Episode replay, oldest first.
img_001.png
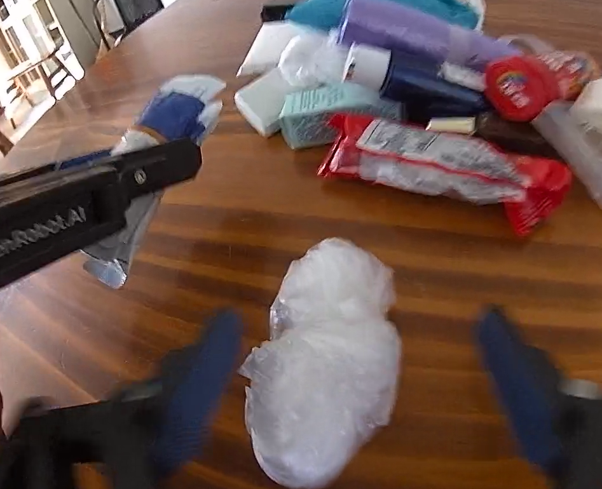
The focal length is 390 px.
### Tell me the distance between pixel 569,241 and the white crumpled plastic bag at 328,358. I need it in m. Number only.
0.107

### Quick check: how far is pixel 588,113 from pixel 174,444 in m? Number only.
0.187

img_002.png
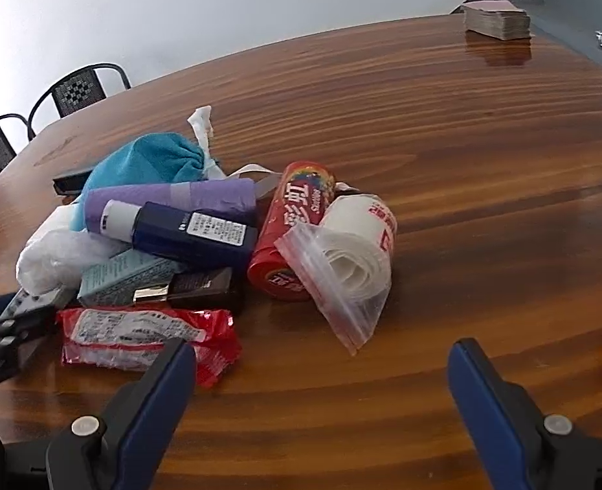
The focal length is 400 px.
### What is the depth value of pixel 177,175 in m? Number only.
0.264

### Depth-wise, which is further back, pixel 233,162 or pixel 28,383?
pixel 233,162

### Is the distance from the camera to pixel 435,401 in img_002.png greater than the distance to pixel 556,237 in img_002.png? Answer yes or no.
No.

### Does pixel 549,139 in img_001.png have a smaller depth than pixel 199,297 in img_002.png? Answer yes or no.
Yes.

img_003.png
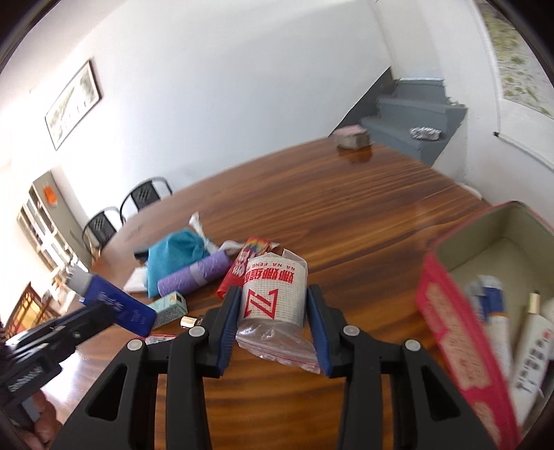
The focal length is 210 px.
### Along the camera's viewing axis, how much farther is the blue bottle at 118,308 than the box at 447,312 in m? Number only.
0.039

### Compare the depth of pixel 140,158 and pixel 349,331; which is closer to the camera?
pixel 349,331

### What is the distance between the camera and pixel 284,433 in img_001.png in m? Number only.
0.095

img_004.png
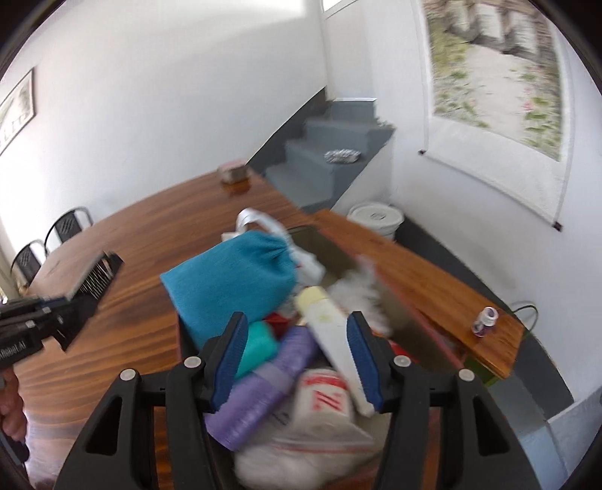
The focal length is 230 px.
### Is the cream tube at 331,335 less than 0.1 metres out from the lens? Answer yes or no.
No.

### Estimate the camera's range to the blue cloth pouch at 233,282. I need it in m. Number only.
0.186

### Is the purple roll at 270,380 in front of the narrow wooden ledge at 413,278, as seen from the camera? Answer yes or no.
Yes.

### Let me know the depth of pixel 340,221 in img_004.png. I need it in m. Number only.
1.069

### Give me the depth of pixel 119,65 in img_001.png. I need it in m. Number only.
0.413

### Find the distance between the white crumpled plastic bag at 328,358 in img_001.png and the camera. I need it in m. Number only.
0.103

